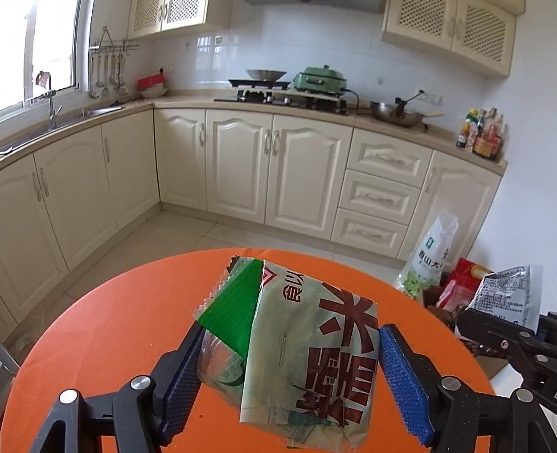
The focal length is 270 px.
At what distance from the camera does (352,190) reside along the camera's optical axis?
1.459m

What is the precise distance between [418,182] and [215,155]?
3.814 feet

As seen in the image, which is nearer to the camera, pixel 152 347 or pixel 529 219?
pixel 152 347

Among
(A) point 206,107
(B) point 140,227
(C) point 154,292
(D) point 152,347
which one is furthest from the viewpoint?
(B) point 140,227

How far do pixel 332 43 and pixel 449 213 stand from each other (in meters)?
1.347

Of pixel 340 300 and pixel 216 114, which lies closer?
pixel 340 300

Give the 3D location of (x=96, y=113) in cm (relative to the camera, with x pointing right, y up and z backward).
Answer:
(-112.4, 73.0, -138.1)

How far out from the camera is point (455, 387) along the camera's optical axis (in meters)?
0.061

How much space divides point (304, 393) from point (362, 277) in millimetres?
294

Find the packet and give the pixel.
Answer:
(509, 293)

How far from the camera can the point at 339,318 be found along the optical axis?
10.3 centimetres

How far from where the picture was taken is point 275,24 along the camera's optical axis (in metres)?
1.671

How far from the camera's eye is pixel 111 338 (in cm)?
24.2

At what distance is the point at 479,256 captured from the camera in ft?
4.035

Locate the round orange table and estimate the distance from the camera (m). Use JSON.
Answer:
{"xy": [115, 345], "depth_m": 0.235}

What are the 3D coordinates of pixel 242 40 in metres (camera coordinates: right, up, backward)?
(-0.296, 1.423, -1.799)

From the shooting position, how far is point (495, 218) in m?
1.135

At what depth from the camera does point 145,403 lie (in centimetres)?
6.3

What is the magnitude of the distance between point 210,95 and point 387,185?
133.1 centimetres
